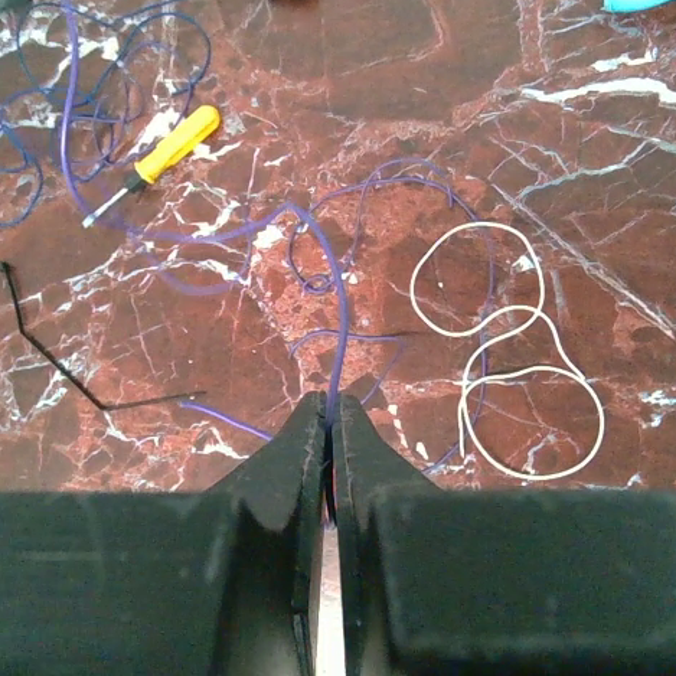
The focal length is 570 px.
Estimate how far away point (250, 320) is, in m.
0.389
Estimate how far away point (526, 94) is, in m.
0.360
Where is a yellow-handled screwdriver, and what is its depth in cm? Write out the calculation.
Location: (192, 131)
Edge pixels: (82, 225), (216, 109)
Apparent span = sqrt((216 - 82)^2 + (225 - 109)^2) = 177 px
Physical span ≈ 13.4 cm
Depth = focal length * physical span / apparent span = 570 * 13.4 / 177 = 43.2 cm
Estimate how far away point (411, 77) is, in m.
0.385
